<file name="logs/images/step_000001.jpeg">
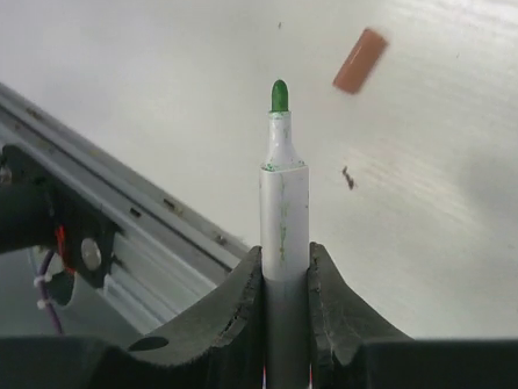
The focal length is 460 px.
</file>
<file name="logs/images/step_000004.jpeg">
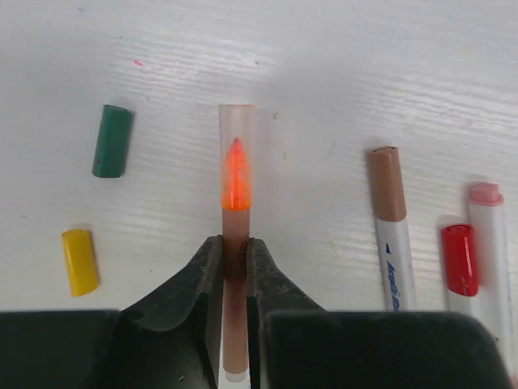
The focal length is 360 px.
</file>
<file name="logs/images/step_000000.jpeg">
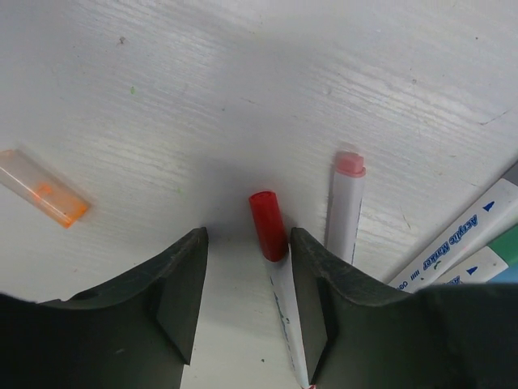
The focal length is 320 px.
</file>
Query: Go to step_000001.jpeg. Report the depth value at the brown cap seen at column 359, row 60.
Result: 21.5 centimeters.
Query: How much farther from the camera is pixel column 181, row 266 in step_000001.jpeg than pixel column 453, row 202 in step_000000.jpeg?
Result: 19.9 centimeters.
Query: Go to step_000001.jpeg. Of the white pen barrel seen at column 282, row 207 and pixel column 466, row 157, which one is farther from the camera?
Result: Pixel column 466, row 157.
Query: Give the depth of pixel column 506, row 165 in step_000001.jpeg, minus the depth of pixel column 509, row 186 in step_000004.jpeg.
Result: 2.5 centimeters.
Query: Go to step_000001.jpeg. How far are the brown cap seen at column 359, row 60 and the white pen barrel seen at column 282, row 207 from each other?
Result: 13.1 centimeters.
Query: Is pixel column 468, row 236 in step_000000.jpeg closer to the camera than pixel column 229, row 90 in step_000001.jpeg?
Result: Yep.
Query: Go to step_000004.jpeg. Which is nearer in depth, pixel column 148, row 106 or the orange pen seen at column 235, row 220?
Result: The orange pen seen at column 235, row 220.
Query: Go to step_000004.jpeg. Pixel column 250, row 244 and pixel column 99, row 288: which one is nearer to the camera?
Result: Pixel column 250, row 244.
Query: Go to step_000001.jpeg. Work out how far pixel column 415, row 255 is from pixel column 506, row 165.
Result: 6.1 centimeters.
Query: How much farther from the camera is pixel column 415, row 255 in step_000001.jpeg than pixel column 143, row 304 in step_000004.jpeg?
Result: 13.7 centimeters.
